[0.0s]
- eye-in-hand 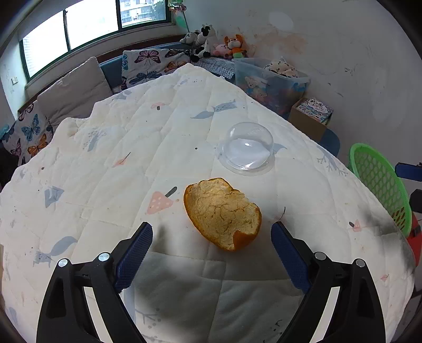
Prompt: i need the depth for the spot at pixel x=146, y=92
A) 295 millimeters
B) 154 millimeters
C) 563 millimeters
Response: A

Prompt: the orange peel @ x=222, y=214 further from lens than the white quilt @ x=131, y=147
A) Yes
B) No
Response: B

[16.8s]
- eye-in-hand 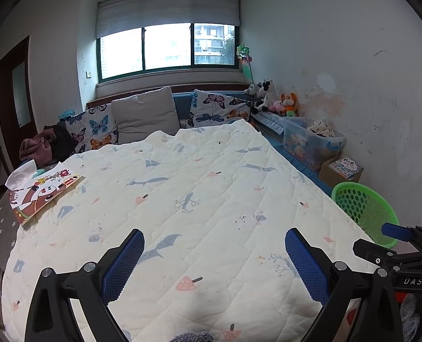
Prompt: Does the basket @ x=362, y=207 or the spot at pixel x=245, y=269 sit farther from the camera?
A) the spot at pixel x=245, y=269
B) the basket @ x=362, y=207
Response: B

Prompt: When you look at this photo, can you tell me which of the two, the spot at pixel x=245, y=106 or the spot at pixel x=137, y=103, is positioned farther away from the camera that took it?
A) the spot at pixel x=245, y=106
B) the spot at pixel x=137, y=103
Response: A

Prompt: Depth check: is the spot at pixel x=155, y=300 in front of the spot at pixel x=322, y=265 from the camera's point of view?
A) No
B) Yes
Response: A

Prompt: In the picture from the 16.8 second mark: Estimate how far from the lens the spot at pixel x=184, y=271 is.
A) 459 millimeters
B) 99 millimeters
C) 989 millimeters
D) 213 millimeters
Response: D

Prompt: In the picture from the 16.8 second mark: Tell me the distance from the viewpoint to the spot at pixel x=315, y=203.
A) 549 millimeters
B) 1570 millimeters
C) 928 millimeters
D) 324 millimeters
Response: D

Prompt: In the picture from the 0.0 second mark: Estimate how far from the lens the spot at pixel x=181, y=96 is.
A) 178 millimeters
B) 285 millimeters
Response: B

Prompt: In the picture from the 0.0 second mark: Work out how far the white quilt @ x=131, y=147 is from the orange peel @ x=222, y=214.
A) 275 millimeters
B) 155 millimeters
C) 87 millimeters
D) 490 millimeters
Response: B

